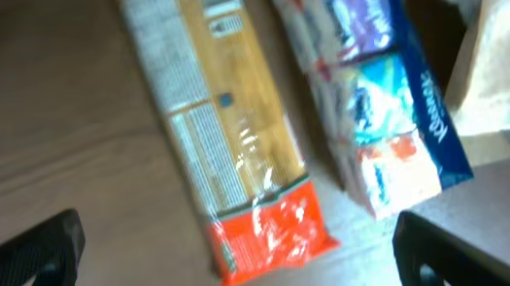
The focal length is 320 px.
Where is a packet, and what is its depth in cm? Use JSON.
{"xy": [201, 61], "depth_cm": 21.7}
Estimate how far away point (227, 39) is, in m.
0.220
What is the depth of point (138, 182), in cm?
25.0
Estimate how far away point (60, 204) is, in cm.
24.7
